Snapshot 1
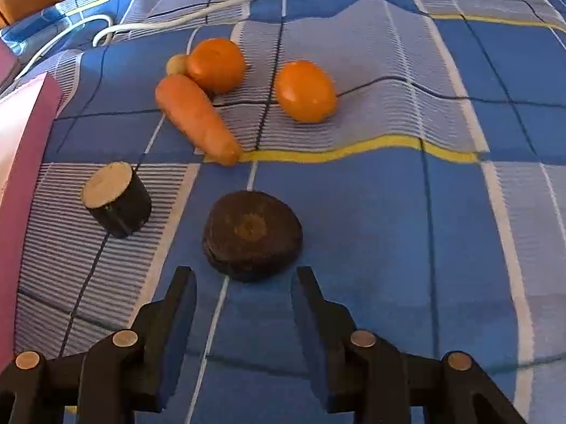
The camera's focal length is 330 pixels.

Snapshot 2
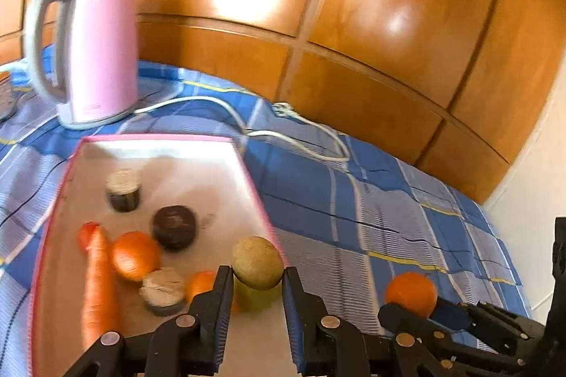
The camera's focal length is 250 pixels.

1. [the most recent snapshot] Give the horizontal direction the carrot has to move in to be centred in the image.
right
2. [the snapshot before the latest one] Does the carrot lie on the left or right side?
left
